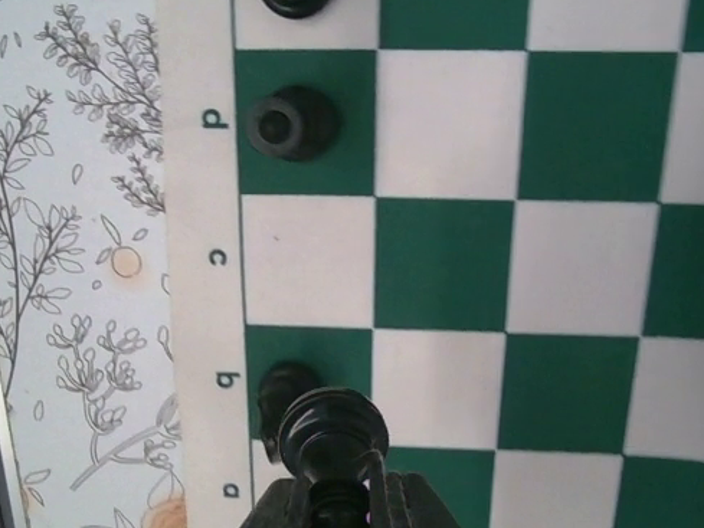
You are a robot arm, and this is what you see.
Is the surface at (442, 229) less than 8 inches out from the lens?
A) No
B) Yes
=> B)
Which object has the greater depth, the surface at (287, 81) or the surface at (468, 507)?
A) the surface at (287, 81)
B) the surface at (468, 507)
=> B)
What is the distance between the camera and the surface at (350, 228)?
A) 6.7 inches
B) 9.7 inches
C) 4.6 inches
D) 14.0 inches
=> A)
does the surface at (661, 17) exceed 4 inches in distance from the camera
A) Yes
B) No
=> A)
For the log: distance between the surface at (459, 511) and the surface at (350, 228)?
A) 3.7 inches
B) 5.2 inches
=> A)
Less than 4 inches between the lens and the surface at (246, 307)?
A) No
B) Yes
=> A)
